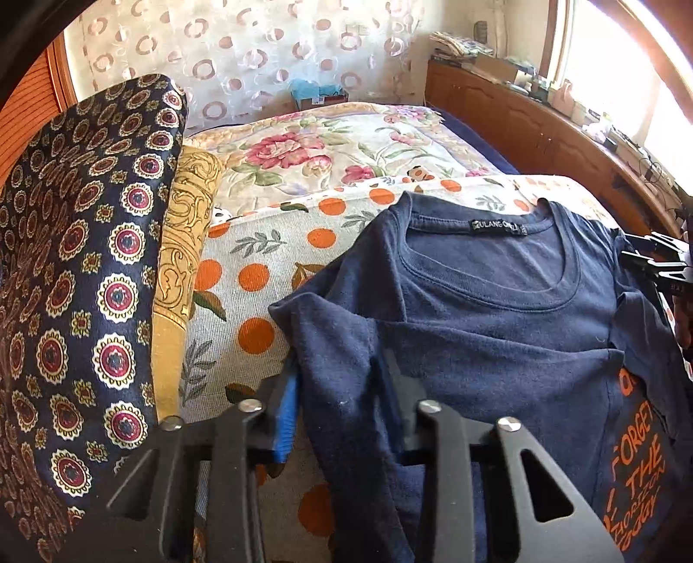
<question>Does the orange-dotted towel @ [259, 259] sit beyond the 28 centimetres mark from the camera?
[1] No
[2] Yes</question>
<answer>[1]</answer>
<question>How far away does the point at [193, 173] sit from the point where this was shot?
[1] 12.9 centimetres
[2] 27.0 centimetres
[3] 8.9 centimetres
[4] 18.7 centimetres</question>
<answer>[1]</answer>
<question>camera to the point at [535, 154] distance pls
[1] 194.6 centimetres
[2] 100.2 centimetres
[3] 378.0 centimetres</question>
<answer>[2]</answer>
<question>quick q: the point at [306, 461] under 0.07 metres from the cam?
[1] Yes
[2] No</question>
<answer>[2]</answer>
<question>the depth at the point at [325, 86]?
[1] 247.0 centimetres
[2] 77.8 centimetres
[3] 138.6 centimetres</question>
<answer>[3]</answer>
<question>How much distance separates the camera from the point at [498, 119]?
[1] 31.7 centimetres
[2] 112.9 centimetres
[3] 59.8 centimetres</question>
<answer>[2]</answer>
